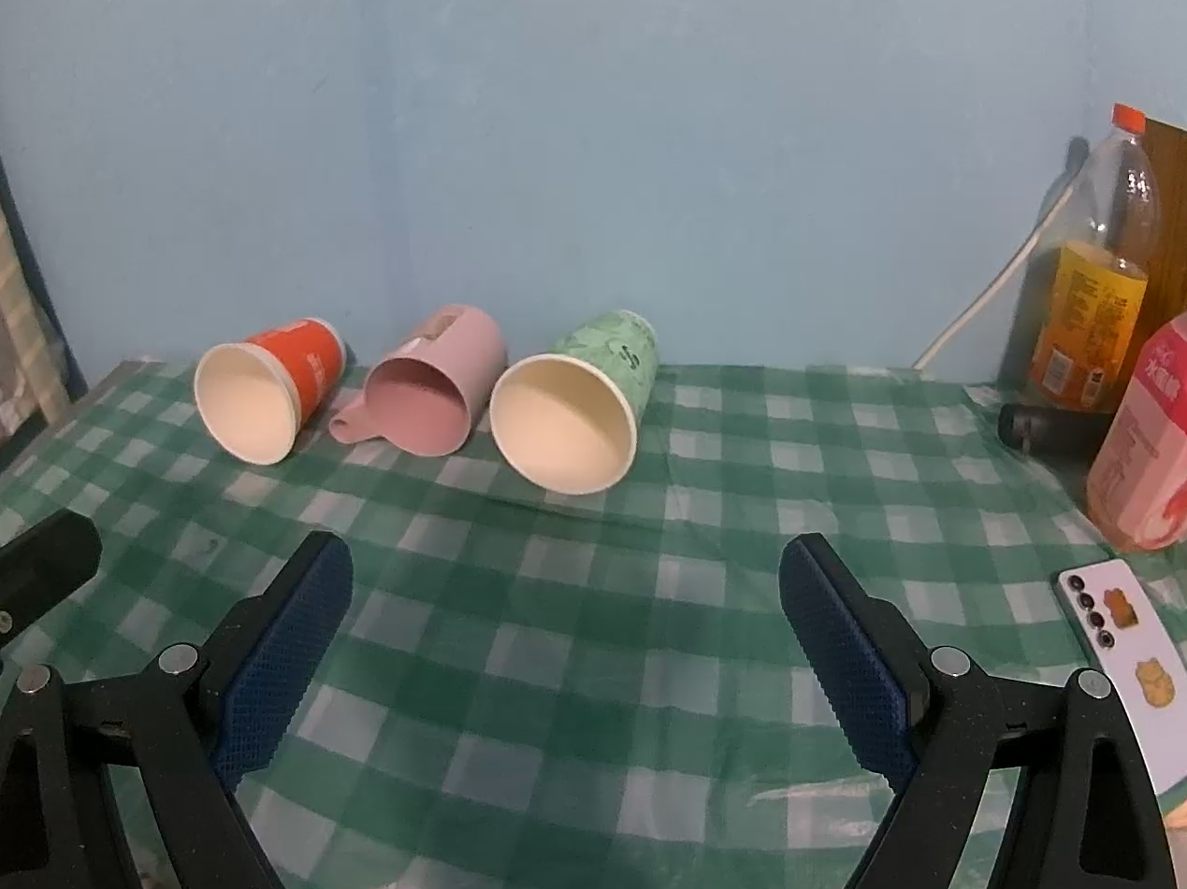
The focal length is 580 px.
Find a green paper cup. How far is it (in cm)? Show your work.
Position in the image: (573, 416)
Edges: (501, 378), (641, 414)
Apparent size = √((641 - 501)² + (414 - 378)²) = 145 px
Real size ≈ 8.1 cm
Depth = focal length · real size / apparent size = 580 · 8.1 / 145 = 32.4 cm
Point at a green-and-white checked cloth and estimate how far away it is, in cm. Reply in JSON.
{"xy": [686, 622], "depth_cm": 25.7}
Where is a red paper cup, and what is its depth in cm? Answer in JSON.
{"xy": [265, 402], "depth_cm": 37.8}
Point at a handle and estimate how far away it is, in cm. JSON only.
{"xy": [353, 422], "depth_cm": 37.5}
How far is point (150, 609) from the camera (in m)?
0.244
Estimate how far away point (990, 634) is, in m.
0.222
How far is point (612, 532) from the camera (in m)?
0.312
